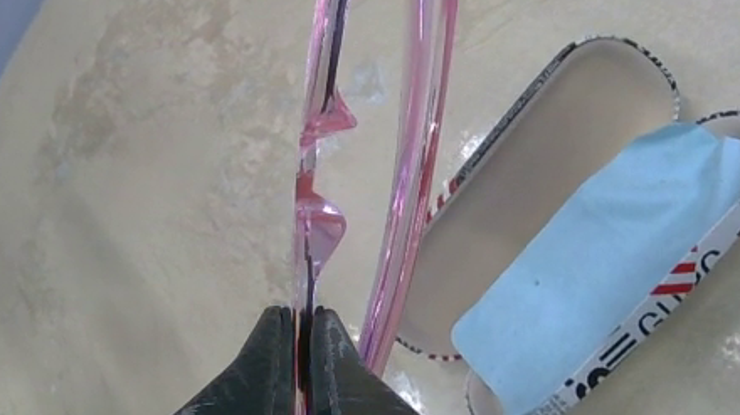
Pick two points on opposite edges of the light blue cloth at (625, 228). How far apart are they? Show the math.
Actual span: about 13.8 cm
Opposite edges: (483, 379), (714, 135)
Apparent span = sqrt((714 - 483)^2 + (379 - 135)^2) = 336 px
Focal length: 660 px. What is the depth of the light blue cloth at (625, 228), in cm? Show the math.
Distance = focal length * actual span / apparent span = 660 * 13.8 / 336 = 27.1 cm
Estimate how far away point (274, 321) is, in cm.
13.3
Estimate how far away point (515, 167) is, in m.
0.287
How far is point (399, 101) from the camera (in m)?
0.364
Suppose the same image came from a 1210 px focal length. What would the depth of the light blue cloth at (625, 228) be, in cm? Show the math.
Distance = focal length * actual span / apparent span = 1210 * 13.8 / 336 = 49.7 cm
